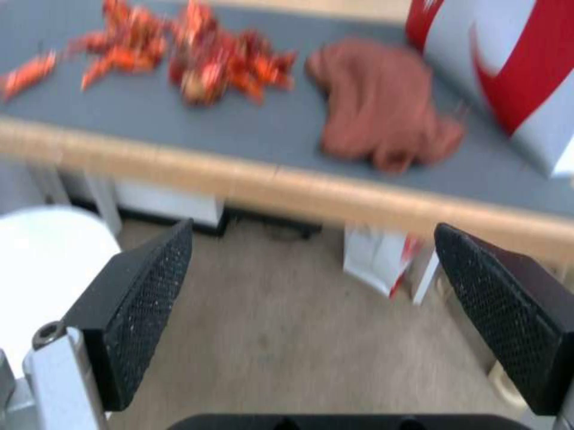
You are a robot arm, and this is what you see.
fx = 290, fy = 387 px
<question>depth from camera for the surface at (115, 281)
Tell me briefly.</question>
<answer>About 84mm.</answer>
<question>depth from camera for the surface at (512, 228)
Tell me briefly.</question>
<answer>About 284mm.</answer>
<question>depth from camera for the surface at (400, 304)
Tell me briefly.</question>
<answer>About 1080mm.</answer>
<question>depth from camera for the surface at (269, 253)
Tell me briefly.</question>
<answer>About 1201mm.</answer>
